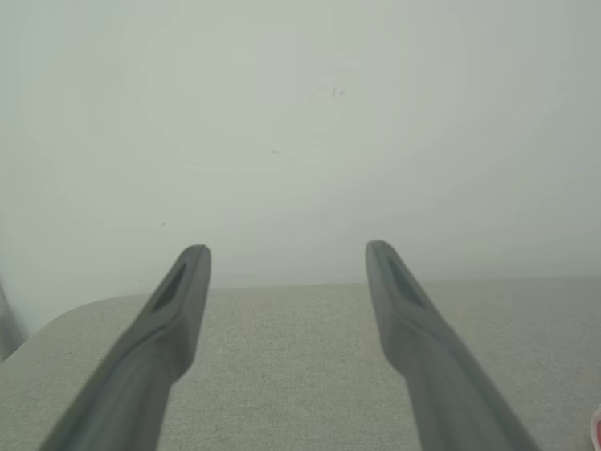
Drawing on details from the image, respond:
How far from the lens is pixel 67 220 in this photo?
715 mm

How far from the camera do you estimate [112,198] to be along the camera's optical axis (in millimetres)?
695

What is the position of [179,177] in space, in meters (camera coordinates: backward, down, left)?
(-0.676, -0.084, 0.204)

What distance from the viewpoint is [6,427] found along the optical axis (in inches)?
13.07

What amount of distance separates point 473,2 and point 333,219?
1.293 feet

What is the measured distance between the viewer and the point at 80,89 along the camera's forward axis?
0.631 meters

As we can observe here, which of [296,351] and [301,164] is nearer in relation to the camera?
[296,351]

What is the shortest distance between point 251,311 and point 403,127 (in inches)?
14.93

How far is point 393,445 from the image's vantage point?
0.283 m

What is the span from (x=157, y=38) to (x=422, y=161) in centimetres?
46.1

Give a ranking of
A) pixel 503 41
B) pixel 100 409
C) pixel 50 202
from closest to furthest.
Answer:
1. pixel 100 409
2. pixel 503 41
3. pixel 50 202

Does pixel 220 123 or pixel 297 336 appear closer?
pixel 297 336

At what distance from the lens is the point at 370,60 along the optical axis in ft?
1.976

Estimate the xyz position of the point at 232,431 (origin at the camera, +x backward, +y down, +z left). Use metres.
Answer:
(-0.305, 0.159, 0.052)

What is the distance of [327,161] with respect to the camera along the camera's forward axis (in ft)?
2.149

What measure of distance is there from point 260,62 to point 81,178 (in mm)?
368

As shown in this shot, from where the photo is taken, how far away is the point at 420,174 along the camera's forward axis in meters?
0.657

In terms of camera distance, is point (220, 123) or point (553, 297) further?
point (220, 123)

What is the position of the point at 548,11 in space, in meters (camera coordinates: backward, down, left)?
(-0.572, -0.322, -0.373)

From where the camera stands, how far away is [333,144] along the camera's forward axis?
64.5 cm

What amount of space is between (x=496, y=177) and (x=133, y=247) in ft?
2.133

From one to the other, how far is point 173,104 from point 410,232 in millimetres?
453

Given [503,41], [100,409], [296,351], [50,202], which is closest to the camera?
[100,409]
